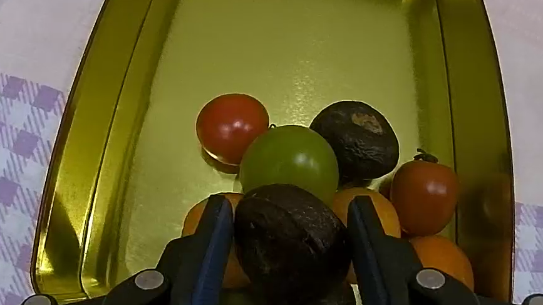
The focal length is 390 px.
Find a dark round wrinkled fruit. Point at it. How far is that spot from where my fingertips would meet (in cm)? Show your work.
Where the fingertips would meet: pixel (289, 208), depth ~ 13.1 cm
Dark round wrinkled fruit: pixel (361, 138), depth ~ 15.8 cm
Ahead = object depth - fingertip depth = 15.8 - 13.1 = 2.7 cm
Right of the fingertips ~ 2.9 cm
Down from the fingertips ~ -2.2 cm
Distance = sqrt(ahead**2 + right**2 + down**2) = sqrt(2.7**2 + 2.9**2 + (-2.2)**2) = 4.5 cm
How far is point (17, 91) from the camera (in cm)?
17.2
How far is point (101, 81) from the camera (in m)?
0.152
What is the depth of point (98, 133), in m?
0.156
